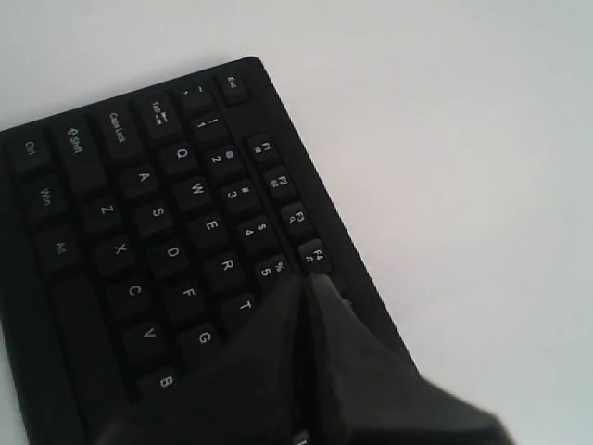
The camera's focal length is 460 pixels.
Which of the point at column 384, row 420 and the point at column 148, row 270 is the camera farther from?
[A] the point at column 148, row 270
[B] the point at column 384, row 420
[A]
Which is closer to the camera if you compare the point at column 400, row 168 and the point at column 288, row 342?
[A] the point at column 400, row 168
[B] the point at column 288, row 342
[B]
The point at column 146, row 165 is how far from the camera?
[A] 2.4 centimeters
[B] 4.9 centimeters
[C] 20.6 centimeters
[D] 10.0 centimeters
[C]
Estimate how far from the lens the point at column 473, row 262 is.
[A] 48.2 centimeters
[B] 100.3 centimeters
[C] 23.2 centimeters
[C]
Please report the distance between the lens and the point at column 247, row 273.
[A] 9.6 centimeters
[B] 39.4 centimeters
[C] 4.8 centimeters
[D] 19.5 centimeters
[D]
